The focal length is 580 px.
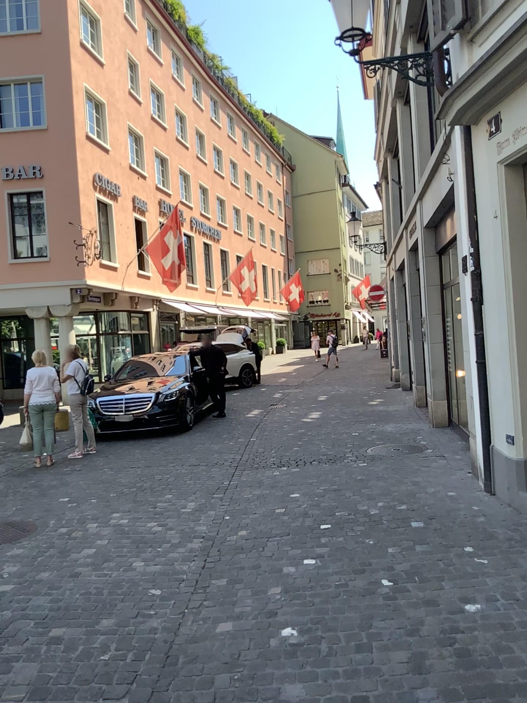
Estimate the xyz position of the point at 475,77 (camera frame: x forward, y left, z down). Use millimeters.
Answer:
(4449, -1602, -2075)

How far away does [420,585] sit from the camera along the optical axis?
3449 mm

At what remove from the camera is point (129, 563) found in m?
4.19

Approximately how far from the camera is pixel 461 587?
3.37 m

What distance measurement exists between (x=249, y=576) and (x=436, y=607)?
121 centimetres

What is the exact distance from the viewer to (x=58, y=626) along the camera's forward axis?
3.30m

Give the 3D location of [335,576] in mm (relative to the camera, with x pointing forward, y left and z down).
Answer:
(3678, -443, 1430)

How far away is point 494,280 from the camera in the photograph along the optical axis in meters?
4.68

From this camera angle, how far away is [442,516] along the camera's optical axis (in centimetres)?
463

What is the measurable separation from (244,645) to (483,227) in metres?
3.70

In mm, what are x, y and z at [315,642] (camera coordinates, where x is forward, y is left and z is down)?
(2941, -257, 1475)

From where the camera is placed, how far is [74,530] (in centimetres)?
494

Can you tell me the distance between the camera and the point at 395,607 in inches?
126

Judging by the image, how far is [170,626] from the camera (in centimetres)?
324
